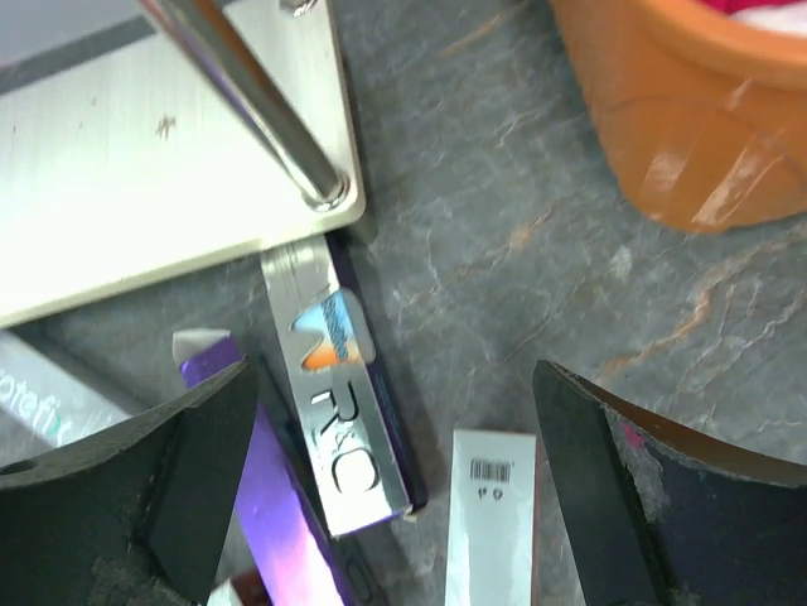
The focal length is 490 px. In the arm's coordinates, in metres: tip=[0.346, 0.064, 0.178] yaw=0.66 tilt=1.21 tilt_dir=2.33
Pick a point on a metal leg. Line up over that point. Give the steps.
Metal leg: at (197, 25)
Spot straight below the gripper: (468, 424)
Offset right in the picture ≈ -0.063 m
Offset up in the picture ≈ 0.122 m
Picture right, in the arm's axes = (cos(yaw), sin(yaw)) = (cos(0.66), sin(0.66)) = (0.790, 0.613)
Picture up, in the arm's axes = (-sin(yaw), cos(yaw)) = (-0.613, 0.790)
Move = offset right * picture right + offset up * picture up = -0.063 * (0.790, 0.613) + 0.122 * (-0.613, 0.790) = (-0.125, 0.058) m
Target = tip + move = (0.346, 0.064) + (-0.125, 0.058) = (0.221, 0.122) m
Length of the move = sqrt((-0.125)^2 + 0.058^2) = 0.138 m
Lined up before moving (within 0.02 m)? 0.138 >= 0.02, so no
